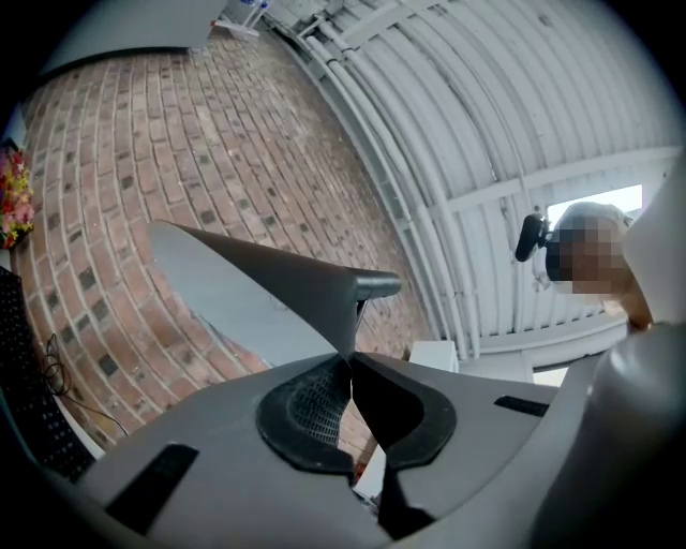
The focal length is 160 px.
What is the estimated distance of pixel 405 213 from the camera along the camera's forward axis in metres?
1.156

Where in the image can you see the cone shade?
(269,291)

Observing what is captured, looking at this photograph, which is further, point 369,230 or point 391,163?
point 391,163

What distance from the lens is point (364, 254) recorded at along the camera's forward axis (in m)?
0.860

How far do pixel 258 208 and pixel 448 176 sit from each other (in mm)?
1521

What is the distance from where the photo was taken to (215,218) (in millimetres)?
358

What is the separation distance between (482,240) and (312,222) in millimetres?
1572

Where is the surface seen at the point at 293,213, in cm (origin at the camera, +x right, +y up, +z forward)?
(-19.6, 22.2, 55.9)

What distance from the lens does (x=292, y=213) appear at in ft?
1.821

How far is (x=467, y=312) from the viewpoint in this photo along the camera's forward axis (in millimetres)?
1282

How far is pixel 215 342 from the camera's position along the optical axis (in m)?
0.310

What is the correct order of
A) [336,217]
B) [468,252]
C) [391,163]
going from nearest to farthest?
[336,217] < [391,163] < [468,252]

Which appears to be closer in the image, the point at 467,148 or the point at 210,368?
the point at 210,368

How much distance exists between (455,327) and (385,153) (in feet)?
5.622

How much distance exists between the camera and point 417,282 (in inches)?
57.31

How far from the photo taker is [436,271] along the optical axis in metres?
1.326

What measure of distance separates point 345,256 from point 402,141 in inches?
49.18

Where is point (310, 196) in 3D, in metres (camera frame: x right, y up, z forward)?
(-0.153, 0.328, 0.639)
